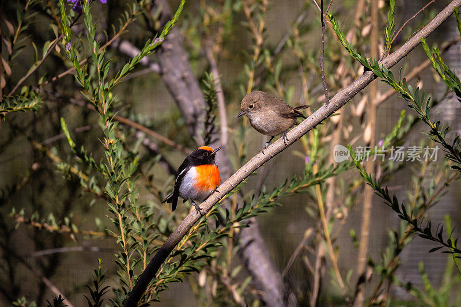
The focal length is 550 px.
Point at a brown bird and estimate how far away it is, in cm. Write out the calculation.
Position in the image: (269, 114)
Edge pixels: (241, 103), (294, 124)
Size in the image = √((294 − 241)² + (124 − 103)²) = 57 px
Real size ≈ 8.5 cm
Distance from the camera = focal length × real size ÷ size in the image = 550 × 8.5 ÷ 57 = 82.0 cm
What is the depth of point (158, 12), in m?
1.168
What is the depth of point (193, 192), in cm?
86.2
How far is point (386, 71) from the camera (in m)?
0.690
